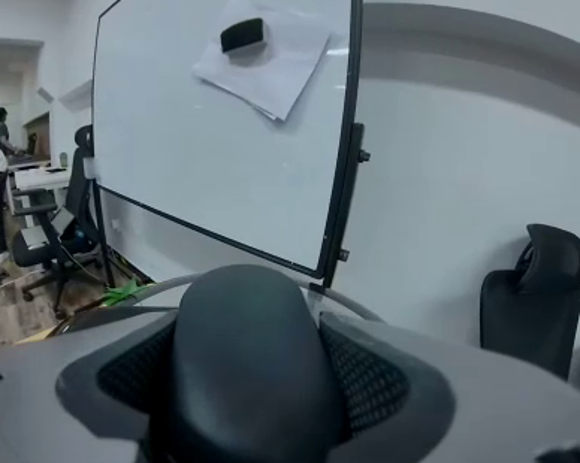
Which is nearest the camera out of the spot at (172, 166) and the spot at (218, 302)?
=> The spot at (218, 302).
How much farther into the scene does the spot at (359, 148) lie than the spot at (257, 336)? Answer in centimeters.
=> ~30.0 cm.
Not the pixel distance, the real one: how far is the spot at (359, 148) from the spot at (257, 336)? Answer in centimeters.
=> ~37.5 cm.
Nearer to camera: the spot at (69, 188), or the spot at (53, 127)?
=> The spot at (69, 188).
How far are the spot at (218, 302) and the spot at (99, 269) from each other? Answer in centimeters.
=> ~200.5 cm.
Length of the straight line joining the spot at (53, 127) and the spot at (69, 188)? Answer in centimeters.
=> ~122.5 cm.
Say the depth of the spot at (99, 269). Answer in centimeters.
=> ~141.9 cm.
